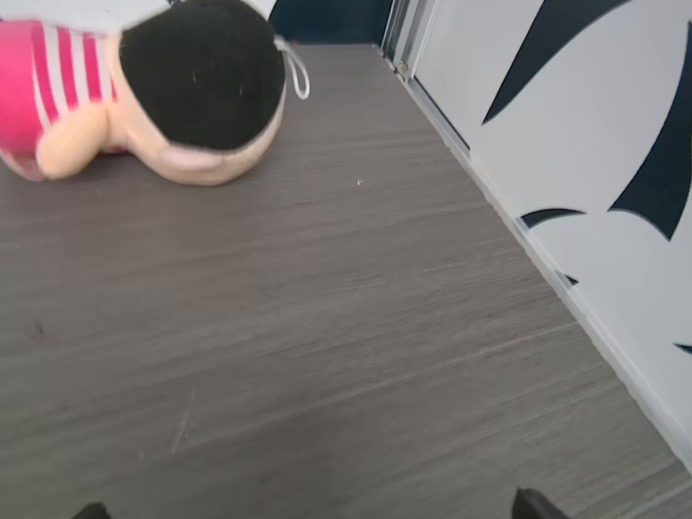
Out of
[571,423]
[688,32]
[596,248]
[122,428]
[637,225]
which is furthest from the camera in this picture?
[596,248]

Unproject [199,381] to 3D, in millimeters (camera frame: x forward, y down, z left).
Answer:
(199, 56, 72)

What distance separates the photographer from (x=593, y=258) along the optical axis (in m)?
0.34

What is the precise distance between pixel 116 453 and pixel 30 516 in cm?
3.4

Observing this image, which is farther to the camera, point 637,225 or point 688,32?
point 637,225

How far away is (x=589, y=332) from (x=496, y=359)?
72 mm

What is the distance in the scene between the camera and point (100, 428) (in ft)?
0.58

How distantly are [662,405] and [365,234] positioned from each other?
9.26 inches

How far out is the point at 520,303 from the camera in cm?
27.7

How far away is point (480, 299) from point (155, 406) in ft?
0.64

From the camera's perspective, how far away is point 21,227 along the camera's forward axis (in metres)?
0.23

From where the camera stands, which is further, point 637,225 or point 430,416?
point 637,225

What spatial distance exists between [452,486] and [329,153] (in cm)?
22.7

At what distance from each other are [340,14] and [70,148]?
339 mm

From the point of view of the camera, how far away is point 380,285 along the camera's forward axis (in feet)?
0.86

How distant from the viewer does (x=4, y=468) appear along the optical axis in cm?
15.9

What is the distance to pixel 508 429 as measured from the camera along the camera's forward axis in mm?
222

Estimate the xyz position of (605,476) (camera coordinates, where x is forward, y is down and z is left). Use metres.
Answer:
(0.219, 0.102, -0.128)

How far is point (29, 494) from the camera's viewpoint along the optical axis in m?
0.16

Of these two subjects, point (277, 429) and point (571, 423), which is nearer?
point (277, 429)

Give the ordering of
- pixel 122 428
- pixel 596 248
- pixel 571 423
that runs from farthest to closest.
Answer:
pixel 596 248 > pixel 571 423 > pixel 122 428

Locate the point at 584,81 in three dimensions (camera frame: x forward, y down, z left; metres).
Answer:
(0.328, -0.122, -0.174)

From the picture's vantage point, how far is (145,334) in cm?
20.7
